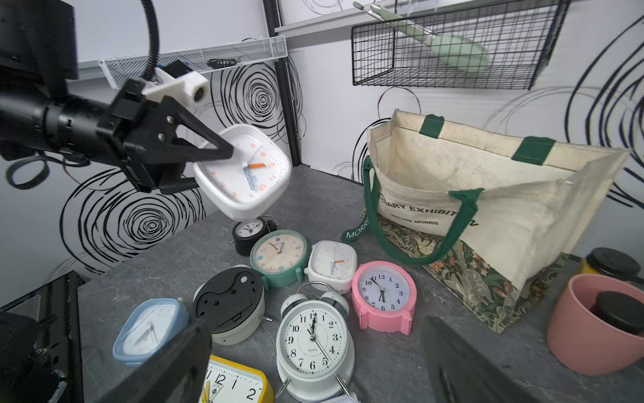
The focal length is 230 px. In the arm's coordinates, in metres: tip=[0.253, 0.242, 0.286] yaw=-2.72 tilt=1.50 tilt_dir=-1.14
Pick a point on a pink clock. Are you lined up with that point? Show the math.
Pink clock: pixel (383, 296)
Where the gripper would land if it went straight down: below the image
Gap right in the image: about 0.082 m
Gap up in the image: about 0.190 m
Image right, in the arm's axes = (cos(yaw), sin(yaw)) = (cos(-2.72), sin(-2.72)) = (-0.912, -0.409)
Image up, in the arm's axes = (-sin(yaw), cos(yaw)) = (0.409, -0.912)
Move = gap right * image right + gap up * image up = 0.082 * (-0.912, -0.409) + 0.190 * (0.409, -0.912) = (0.003, -0.207) m
New position = tip + move = (0.253, 0.242) + (0.003, -0.207) = (0.256, 0.035) m
Distance to move = sqrt(0.003^2 + (-0.207)^2) = 0.207 m
Lined up (within 0.02 m)? 0.207 >= 0.02, so no
